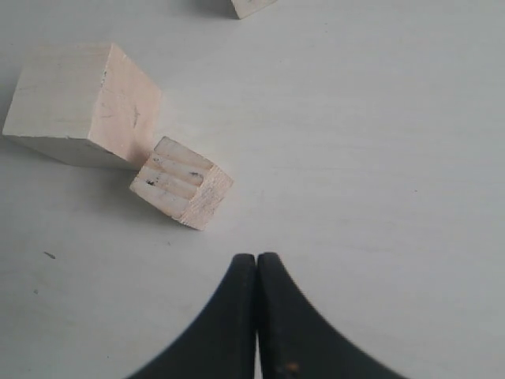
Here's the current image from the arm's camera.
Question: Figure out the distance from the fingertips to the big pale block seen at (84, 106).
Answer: Roughly 222 mm.

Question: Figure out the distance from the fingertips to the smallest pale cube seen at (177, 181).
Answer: Roughly 177 mm.

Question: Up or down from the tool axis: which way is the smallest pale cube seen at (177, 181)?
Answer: Down.

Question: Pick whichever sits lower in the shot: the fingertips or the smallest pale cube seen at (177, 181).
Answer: The fingertips.

